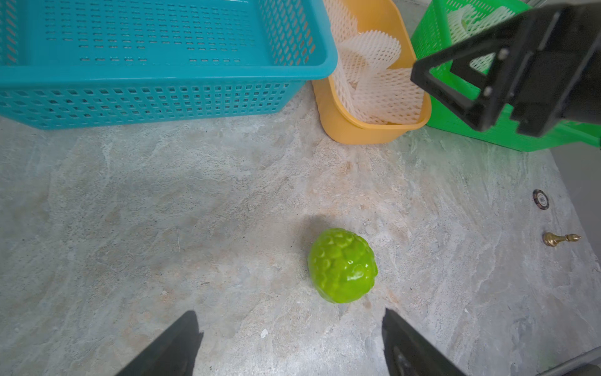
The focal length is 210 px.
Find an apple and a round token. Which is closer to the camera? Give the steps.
Apple: at (341, 265), depth: about 20.5 cm
Round token: at (540, 199), depth: about 42.0 cm
Depths: 20.5 < 42.0
Closer: apple
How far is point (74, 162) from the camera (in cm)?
22.0
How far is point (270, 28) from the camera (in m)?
0.306
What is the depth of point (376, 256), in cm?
29.2
